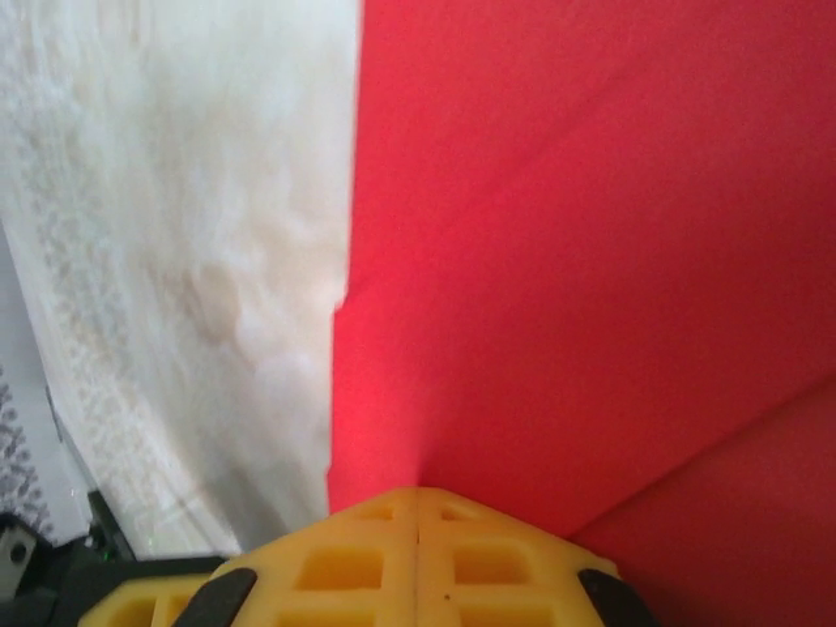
How far would my fingertips travel in a straight line to get to the matte red paper sheet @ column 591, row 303?
Answer:
The straight-line distance between the gripper tips and the matte red paper sheet is 5.4 centimeters.
